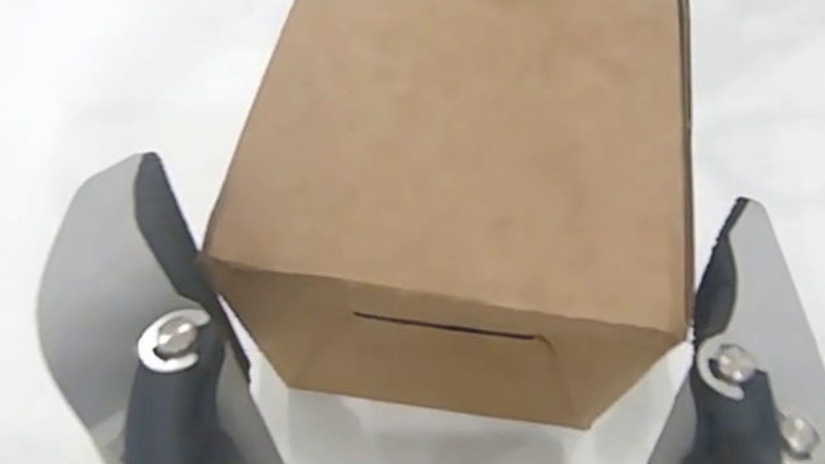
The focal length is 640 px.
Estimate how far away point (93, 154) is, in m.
0.21
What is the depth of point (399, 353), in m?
0.12
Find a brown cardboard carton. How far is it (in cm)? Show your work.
Position in the image: (454, 212)
Edges: (241, 139), (689, 193)
Size in the image = sqrt((689 - 241)^2 + (193 - 139)^2) = 451 px
Physical size: about 7.8 cm
Distance from the camera = focal length * physical size / size in the image = 640 * 7.8 / 451 = 11.1 cm
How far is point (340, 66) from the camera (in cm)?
12.1
